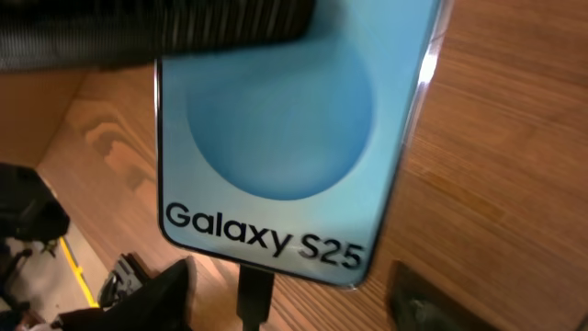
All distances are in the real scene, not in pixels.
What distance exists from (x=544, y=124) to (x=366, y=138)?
1.084 ft

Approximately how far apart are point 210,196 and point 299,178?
0.029 metres

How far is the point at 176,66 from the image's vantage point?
0.270 ft

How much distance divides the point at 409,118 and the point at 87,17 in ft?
0.256

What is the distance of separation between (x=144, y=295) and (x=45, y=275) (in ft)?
7.841

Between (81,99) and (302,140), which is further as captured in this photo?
(81,99)

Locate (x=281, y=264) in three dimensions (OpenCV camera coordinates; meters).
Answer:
(-0.003, 0.032, 0.094)

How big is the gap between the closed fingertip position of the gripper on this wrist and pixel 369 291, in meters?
0.284

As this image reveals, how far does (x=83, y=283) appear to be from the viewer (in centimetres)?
164.4

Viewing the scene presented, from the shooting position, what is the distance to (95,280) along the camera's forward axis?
5.178ft

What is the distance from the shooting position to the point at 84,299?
5.331 ft

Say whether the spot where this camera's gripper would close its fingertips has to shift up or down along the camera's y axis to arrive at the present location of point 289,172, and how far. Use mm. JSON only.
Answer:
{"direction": "up", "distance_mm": 33}

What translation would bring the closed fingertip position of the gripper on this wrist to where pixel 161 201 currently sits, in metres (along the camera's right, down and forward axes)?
(-0.043, -0.023, 0.003)

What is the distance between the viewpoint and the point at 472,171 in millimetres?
321

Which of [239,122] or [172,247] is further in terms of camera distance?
[172,247]

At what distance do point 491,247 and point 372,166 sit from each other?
0.297 meters

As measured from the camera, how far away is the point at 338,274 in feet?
0.302

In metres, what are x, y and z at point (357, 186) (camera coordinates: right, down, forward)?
(0.019, 0.006, 0.083)

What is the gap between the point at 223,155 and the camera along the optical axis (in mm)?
88

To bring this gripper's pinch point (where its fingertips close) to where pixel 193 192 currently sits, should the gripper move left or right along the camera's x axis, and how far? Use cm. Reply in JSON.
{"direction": "left", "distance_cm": 3.0}

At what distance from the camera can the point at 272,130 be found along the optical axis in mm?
82

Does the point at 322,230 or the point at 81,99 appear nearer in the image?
the point at 322,230

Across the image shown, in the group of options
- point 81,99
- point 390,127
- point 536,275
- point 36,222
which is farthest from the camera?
point 36,222

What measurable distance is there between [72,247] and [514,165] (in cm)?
213.7

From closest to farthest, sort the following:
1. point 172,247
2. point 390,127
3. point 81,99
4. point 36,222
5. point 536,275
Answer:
point 390,127
point 536,275
point 172,247
point 81,99
point 36,222

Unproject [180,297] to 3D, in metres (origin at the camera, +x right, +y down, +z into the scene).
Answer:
(-0.031, 0.037, 0.083)

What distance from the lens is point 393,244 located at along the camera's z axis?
34.0 cm
